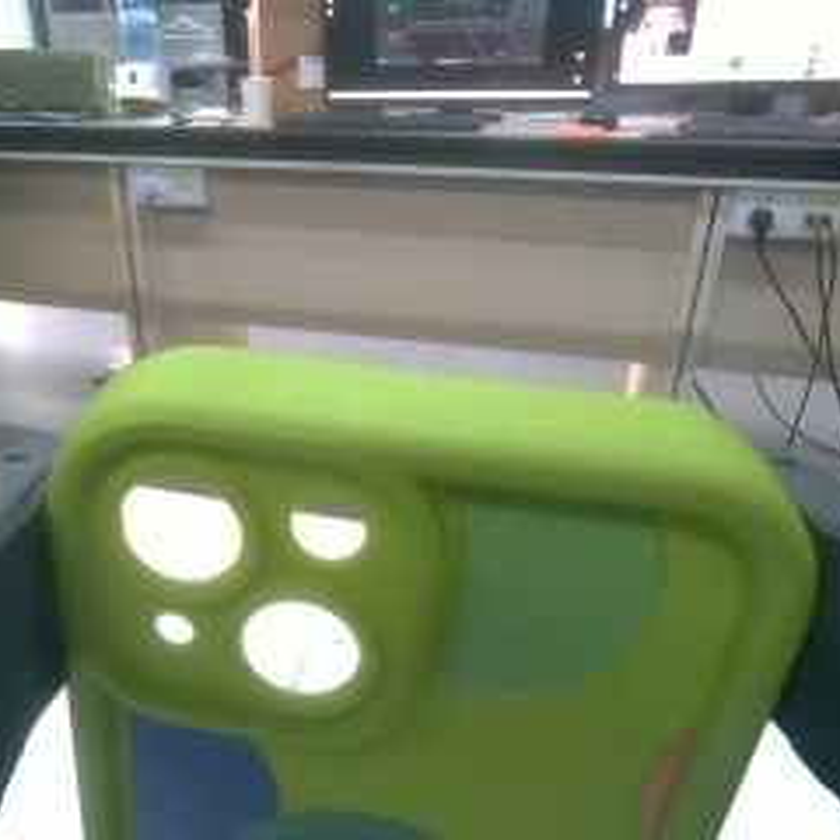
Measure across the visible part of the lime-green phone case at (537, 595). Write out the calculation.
True size ~ 7.8 cm
Edge pixels: (57, 595), (813, 595)
Apparent size = 813 - 57 = 756 px
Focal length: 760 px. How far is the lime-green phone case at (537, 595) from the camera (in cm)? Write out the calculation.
Distance from the camera = focal length * true size / apparent size = 760 * 7.8 / 756 = 7.8 cm
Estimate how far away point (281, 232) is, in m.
1.618
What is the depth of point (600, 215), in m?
1.428
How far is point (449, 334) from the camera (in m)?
1.628
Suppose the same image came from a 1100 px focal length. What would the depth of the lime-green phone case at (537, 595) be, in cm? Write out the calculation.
Distance from the camera = focal length * true size / apparent size = 1100 * 7.8 / 756 = 11.3 cm
